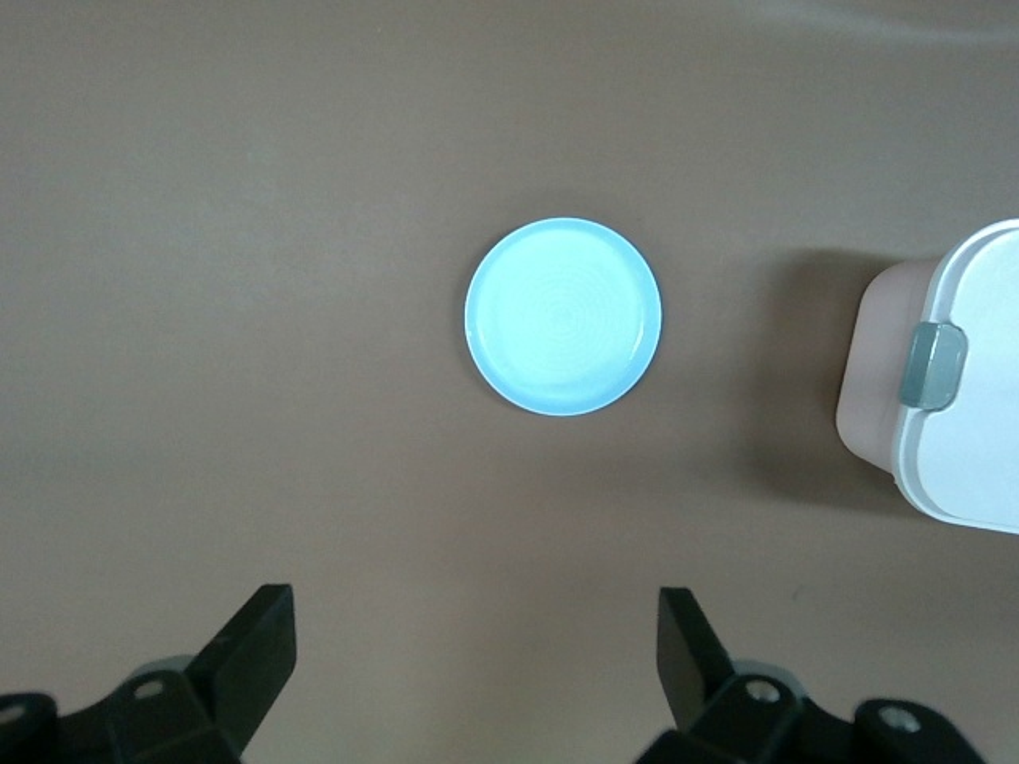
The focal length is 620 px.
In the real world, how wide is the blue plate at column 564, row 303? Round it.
For the blue plate at column 564, row 303, the width is 0.18 m.
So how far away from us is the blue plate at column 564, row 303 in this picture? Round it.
The estimated depth of the blue plate at column 564, row 303 from the camera is 0.59 m.
